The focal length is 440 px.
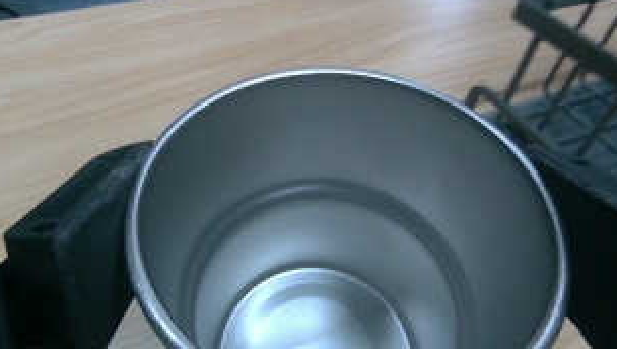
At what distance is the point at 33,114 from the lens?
0.841ft

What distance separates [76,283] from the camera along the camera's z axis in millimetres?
66

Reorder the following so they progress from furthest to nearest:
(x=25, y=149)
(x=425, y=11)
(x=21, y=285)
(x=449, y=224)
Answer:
(x=425, y=11) → (x=25, y=149) → (x=449, y=224) → (x=21, y=285)

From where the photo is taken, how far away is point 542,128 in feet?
0.726

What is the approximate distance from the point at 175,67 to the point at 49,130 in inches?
3.54

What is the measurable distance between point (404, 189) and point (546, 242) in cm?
3.6

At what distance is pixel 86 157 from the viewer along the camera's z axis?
9.33 inches

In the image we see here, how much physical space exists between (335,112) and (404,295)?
5.1 centimetres

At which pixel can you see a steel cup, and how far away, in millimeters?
(350, 236), 121 millimeters

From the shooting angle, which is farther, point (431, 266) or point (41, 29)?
point (41, 29)

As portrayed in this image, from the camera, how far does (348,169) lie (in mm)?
113

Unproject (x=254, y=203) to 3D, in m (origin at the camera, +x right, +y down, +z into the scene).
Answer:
(-0.014, 0.007, 0.111)

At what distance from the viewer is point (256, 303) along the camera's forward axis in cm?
12.1

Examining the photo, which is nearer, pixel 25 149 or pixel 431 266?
pixel 431 266

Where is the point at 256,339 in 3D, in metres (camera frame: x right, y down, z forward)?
(-0.013, 0.042, 0.113)

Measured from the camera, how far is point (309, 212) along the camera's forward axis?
119mm

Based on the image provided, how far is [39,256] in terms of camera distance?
63 millimetres

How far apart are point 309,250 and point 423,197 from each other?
3.6 cm
